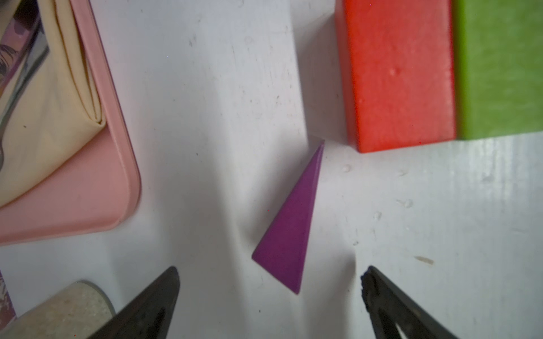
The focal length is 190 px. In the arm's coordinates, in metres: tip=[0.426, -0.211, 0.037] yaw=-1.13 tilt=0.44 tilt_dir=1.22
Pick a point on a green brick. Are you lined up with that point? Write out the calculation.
Green brick: pixel (487, 107)
Spot straight below the gripper: (281, 248)
Gap right in the picture ≈ 0.069 m
Gap up in the picture ≈ 0.072 m
Picture right, in the arm's axes = (cos(yaw), sin(yaw)) = (cos(-1.13), sin(-1.13)) = (0.427, -0.904)
Picture up, in the arm's axes = (-sin(yaw), cos(yaw)) = (0.904, 0.427)
Move = gap right × picture right + gap up × picture up = 0.069 × (0.427, -0.904) + 0.072 × (0.904, 0.427) = (0.095, -0.032) m
Goal = tip + move = (0.426, -0.211) + (0.095, -0.032) = (0.521, -0.243) m
Length of the move = √(0.095² + (-0.032)²) = 0.100 m
Lined up (within 0.02 m)? 0.100 ≥ 0.02, so no
